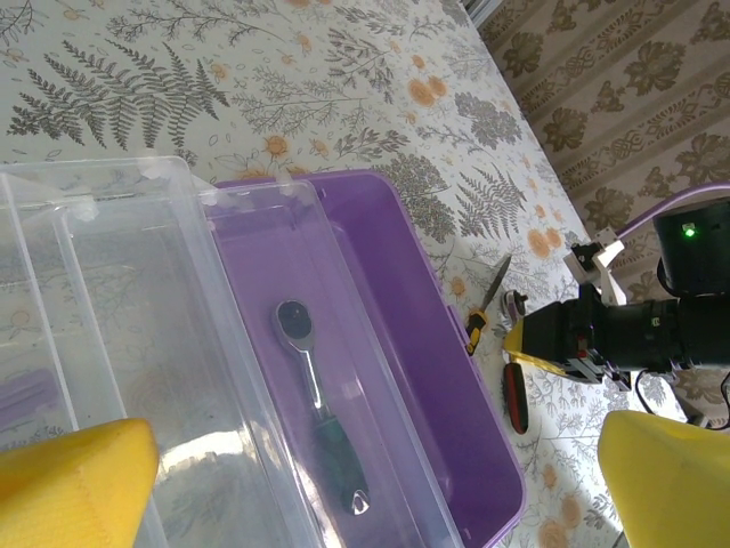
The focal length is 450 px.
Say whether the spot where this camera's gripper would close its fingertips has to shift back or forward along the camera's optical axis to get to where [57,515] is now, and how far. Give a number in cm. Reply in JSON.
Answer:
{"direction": "back", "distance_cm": 2.6}

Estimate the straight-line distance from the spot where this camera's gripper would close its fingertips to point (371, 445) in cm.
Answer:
25.8

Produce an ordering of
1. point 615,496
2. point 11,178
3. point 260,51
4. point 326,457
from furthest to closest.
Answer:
1. point 260,51
2. point 326,457
3. point 11,178
4. point 615,496

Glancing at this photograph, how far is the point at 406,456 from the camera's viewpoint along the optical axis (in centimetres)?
34.1

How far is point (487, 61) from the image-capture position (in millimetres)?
672

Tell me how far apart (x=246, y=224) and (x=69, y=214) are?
15.5 centimetres

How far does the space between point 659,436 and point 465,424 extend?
26.8 cm

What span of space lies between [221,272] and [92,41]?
0.877ft

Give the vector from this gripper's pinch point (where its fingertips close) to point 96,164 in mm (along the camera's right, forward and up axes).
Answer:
(-107, 76, 77)

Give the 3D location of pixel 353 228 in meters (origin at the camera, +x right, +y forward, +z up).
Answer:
(-0.014, 0.382, 0.039)

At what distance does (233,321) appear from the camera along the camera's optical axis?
18.3 cm

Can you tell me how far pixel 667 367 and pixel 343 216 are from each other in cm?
28.0

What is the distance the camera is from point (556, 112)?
69.2 cm

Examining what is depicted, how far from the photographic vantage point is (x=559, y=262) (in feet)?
1.89

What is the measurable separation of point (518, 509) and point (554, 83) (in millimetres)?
625

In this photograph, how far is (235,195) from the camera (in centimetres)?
23.9

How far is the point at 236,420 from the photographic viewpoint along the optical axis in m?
0.29

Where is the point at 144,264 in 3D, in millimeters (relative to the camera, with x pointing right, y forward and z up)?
(-148, 292, 7)

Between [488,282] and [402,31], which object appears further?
[402,31]

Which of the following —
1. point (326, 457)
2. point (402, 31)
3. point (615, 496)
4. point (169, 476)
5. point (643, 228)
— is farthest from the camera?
point (643, 228)

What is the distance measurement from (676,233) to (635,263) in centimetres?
38.5

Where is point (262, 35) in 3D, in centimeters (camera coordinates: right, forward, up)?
(-10.3, 42.9, 23.2)

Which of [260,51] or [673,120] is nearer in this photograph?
[260,51]

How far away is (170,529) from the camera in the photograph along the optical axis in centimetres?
24.8

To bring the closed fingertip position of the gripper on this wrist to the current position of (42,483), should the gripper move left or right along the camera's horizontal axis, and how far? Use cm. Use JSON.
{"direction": "left", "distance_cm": 5.1}

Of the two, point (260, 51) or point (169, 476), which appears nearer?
point (169, 476)

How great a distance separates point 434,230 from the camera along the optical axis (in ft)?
1.52
